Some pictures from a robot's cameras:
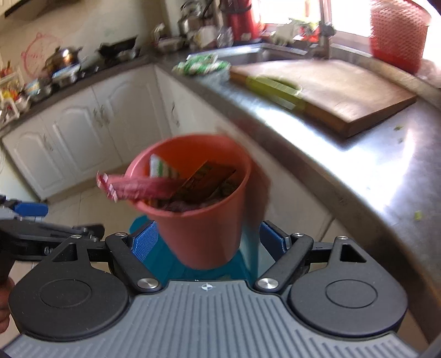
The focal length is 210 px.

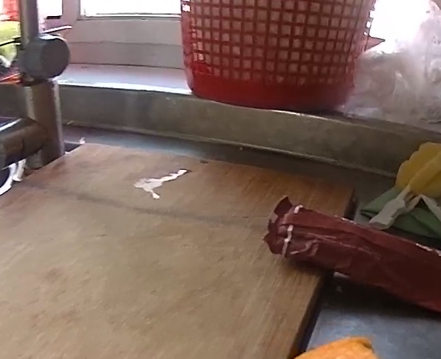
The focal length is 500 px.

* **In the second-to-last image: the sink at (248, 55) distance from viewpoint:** 64.8cm
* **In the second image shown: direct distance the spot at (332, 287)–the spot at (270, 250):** 4.6cm
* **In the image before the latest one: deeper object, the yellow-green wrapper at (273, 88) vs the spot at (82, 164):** The spot at (82, 164)
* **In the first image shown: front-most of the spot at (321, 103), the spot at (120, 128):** The spot at (321, 103)
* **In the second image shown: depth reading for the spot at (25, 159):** 47.0cm
